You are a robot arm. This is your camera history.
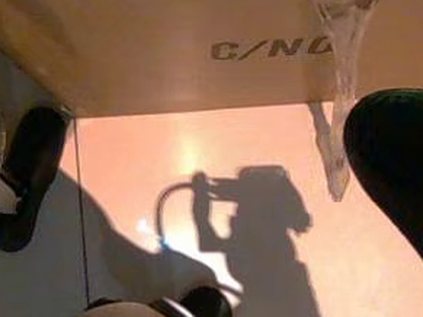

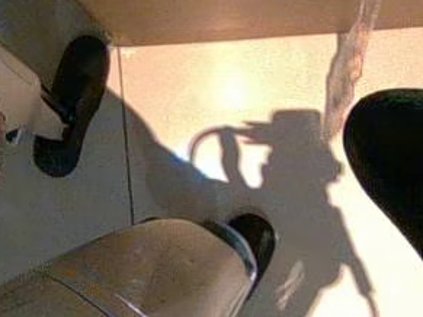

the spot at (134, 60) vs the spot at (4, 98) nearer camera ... spot at (4, 98)
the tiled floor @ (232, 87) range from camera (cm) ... 72.1
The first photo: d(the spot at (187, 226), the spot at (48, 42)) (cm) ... 33.4
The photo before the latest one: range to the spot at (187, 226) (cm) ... 72.4
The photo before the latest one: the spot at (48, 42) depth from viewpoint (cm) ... 45.8
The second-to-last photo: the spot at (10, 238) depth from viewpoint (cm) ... 70.1
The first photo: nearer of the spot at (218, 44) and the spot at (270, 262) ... spot at (218, 44)
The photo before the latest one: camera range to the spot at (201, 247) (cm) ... 72.1
